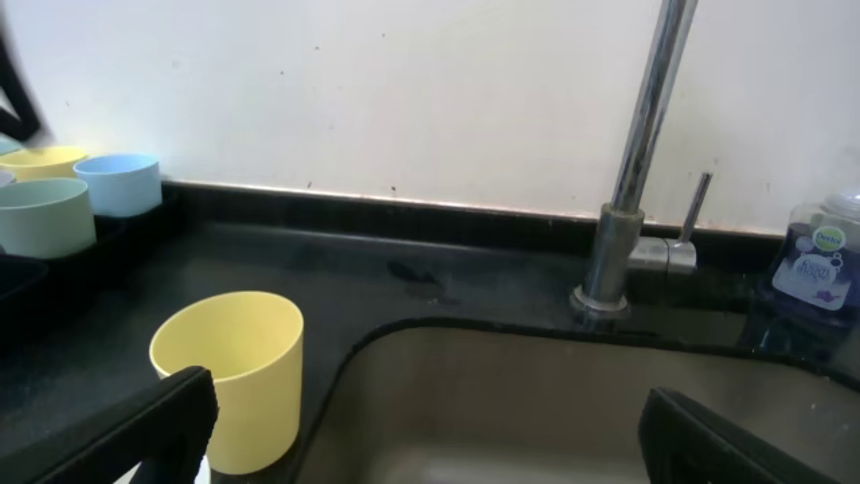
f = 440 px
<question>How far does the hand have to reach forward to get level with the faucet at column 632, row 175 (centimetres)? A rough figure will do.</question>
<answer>Close to 28 cm.</answer>
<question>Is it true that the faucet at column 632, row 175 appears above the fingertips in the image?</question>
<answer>Yes.</answer>
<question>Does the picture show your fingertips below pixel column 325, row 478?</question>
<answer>No.</answer>
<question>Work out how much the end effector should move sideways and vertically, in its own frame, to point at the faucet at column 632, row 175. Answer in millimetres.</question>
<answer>The gripper should go 164 mm right and 45 mm down.</answer>
